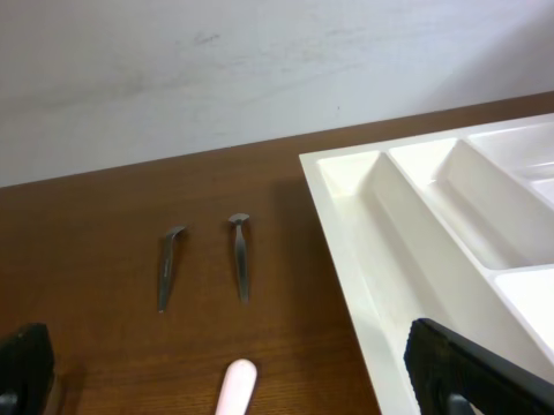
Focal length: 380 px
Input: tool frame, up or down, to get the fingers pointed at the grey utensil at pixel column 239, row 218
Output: down
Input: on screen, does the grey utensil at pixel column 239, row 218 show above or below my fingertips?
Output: above
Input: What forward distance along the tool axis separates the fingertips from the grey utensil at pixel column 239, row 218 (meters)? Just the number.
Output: 0.312
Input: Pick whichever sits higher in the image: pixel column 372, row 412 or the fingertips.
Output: the fingertips
